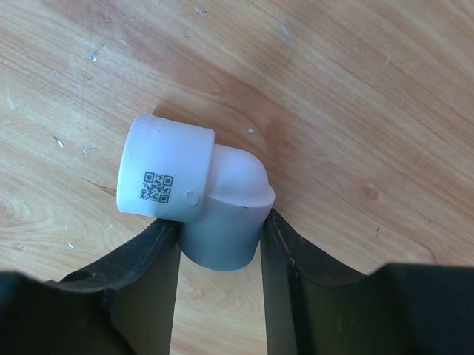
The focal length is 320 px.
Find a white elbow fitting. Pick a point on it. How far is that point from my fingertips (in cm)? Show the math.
Where the fingertips would meet: at (206, 214), depth ≈ 14.9 cm
White elbow fitting: at (192, 181), depth ≈ 11.0 cm
Ahead = object depth - fingertip depth = 11.0 - 14.9 = -3.9 cm
Right of the fingertips ≈ -0.3 cm
Down from the fingertips ≈ -1.6 cm
Distance = √(ahead² + right² + down²) = √((-3.9)² + (-0.3)² + (-1.6)²) = 4.2 cm
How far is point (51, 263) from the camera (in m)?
0.164
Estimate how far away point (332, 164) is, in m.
0.141
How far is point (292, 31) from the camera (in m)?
0.119
